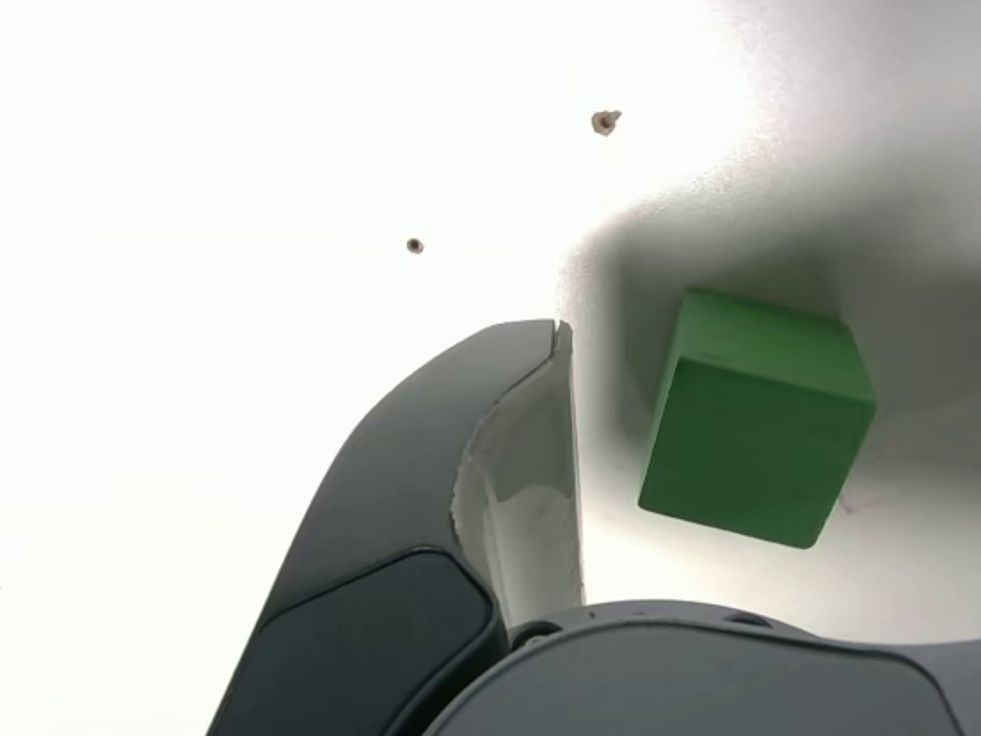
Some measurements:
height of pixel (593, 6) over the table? 0.0 inches.
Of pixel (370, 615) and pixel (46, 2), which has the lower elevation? Pixel (46, 2).
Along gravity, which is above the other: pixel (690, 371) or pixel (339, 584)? Pixel (339, 584).
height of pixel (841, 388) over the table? 1.5 inches.
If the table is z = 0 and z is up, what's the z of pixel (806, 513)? 1.7 inches.
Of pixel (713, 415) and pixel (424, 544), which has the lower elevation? Pixel (713, 415).
